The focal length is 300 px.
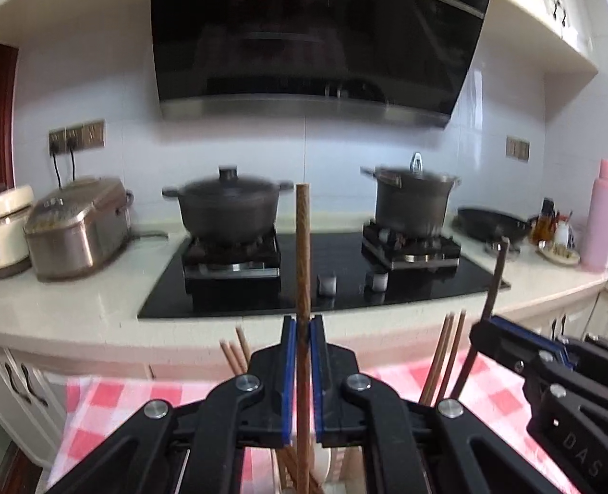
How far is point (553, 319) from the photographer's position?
0.603m

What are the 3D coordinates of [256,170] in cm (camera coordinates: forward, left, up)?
(90.9, 15.1, 24.1)

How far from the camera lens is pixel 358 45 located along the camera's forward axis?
64.3 centimetres

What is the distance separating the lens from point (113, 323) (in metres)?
0.425

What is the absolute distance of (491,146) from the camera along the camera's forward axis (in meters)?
1.012

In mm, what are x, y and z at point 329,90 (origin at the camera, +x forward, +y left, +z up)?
(746, -70, 437)

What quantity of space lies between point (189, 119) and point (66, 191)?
0.435m

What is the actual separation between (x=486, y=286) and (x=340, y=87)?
640mm

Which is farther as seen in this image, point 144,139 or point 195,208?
point 144,139

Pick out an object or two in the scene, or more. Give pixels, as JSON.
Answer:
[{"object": "upright wooden chopstick", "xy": [304, 249]}, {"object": "pink flask", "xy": [603, 214]}]

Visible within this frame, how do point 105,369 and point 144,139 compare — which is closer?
point 105,369

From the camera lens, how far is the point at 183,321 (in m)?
0.450

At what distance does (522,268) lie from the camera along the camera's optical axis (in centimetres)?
68.5

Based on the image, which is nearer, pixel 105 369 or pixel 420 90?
pixel 105 369

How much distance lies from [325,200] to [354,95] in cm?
36.1

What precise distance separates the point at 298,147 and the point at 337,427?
917mm

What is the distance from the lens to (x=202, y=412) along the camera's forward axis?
66mm

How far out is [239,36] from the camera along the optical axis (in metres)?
0.589
